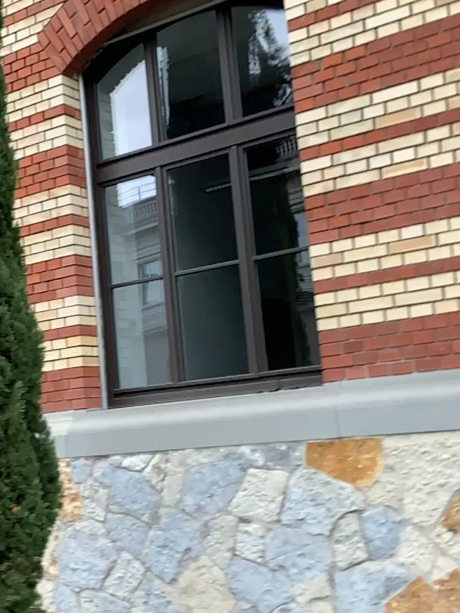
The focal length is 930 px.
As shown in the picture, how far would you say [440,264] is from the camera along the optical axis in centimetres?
499

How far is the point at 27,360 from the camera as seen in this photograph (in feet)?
15.2

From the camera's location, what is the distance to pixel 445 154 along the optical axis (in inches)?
197

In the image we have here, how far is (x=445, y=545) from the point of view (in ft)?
15.5

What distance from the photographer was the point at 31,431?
470 cm

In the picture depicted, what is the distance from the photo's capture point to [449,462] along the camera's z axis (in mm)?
4768

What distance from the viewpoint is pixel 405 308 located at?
16.6ft

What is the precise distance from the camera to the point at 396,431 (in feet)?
15.6

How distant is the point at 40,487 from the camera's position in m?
4.75
